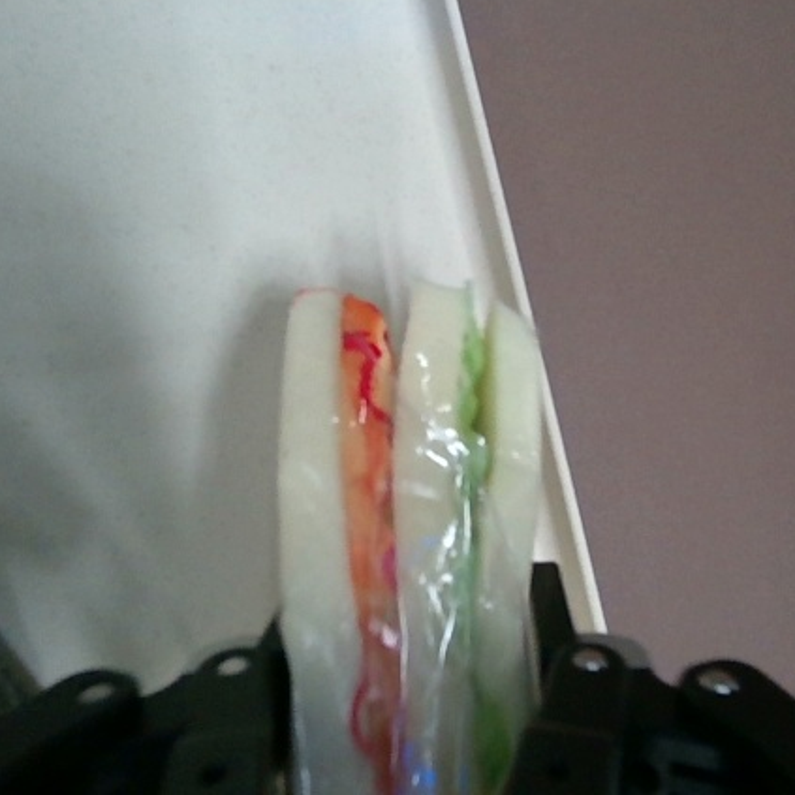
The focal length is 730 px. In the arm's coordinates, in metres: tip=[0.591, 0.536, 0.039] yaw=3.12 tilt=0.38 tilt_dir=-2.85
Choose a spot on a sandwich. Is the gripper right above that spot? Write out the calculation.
Sandwich: pixel (408, 515)
Where the gripper would land: (436, 593)
Offset right in the picture ≈ -0.007 m
Offset up in the picture ≈ 0.019 m
Picture right, in the arm's axes = (cos(yaw), sin(yaw)) = (cos(3.12), sin(3.12)) = (-1.000, 0.022)
Picture up, in the arm's axes = (-sin(yaw), cos(yaw)) = (-0.022, -1.000)
Move = offset right × picture right + offset up × picture up = -0.007 × (-1.000, 0.022) + 0.019 × (-0.022, -1.000) = (0.007, -0.019) m
Target = tip + move = (0.591, 0.536) + (0.007, -0.019) = (0.598, 0.517) m
Length of the move = √(0.007² + (-0.019)²) = 0.02025 m
Lined up (within 0.02 m)? 0.02025 ≥ 0.02, so no
